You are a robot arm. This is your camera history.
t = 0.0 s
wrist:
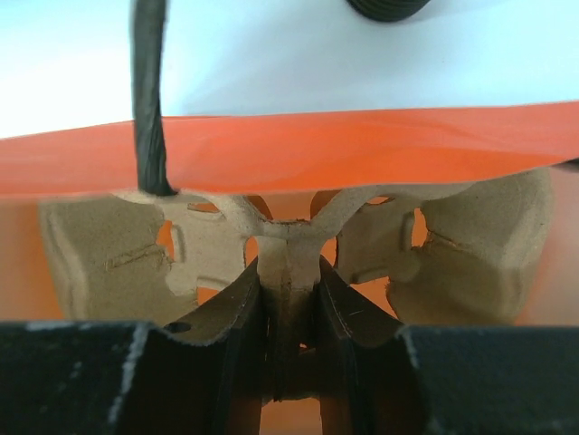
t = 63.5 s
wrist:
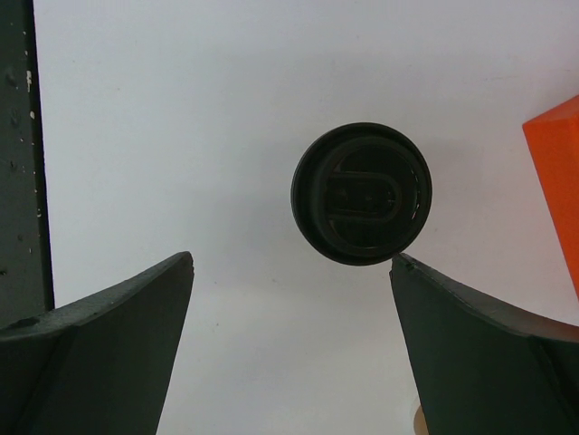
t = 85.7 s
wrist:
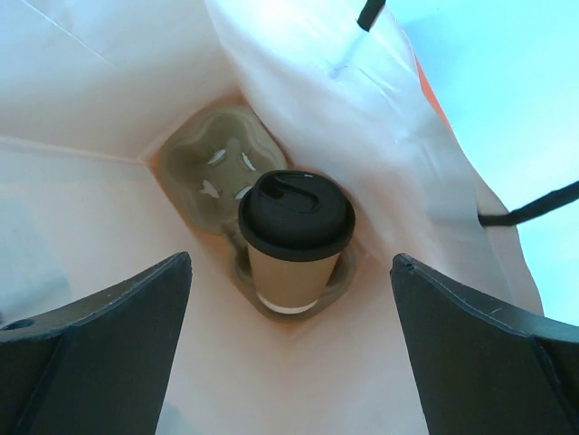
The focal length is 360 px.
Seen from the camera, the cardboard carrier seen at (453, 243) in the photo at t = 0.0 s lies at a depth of 158 mm.
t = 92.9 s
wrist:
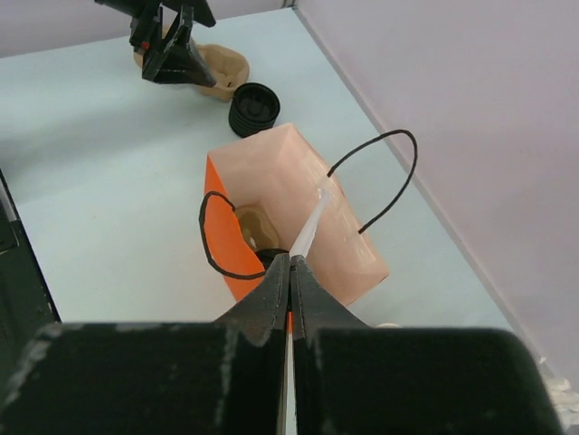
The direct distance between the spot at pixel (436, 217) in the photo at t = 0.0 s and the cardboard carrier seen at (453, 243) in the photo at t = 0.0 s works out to 14 mm.
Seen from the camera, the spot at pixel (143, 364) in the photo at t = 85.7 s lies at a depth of 103 mm.
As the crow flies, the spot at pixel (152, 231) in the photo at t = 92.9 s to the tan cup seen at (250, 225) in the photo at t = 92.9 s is 163 mm.
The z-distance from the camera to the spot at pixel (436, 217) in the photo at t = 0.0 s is 163 mm.
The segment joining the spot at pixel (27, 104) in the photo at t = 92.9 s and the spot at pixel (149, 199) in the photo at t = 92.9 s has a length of 275 mm.
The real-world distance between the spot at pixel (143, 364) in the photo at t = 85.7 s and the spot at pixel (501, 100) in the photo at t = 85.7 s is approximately 380 mm.
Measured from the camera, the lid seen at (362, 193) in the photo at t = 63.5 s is 209 mm away.
